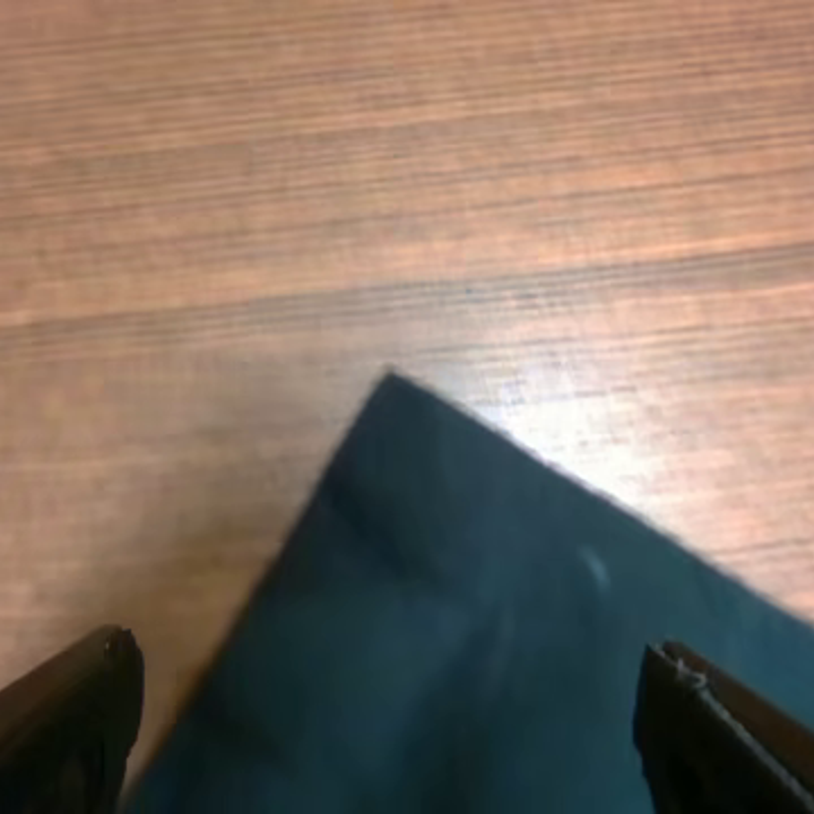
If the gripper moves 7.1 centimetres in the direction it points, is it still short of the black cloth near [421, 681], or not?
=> Nope.
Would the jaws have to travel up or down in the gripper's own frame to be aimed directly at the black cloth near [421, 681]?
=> Down.
